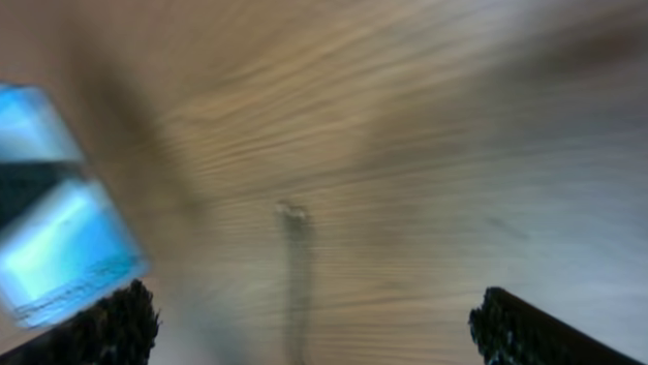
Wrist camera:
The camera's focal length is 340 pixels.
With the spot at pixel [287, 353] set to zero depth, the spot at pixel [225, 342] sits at 4 inches.
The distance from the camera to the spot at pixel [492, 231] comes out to 7 inches.
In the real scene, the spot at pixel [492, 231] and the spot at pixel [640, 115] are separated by 3 inches, point to point.
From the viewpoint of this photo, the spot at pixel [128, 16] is 11 inches away.
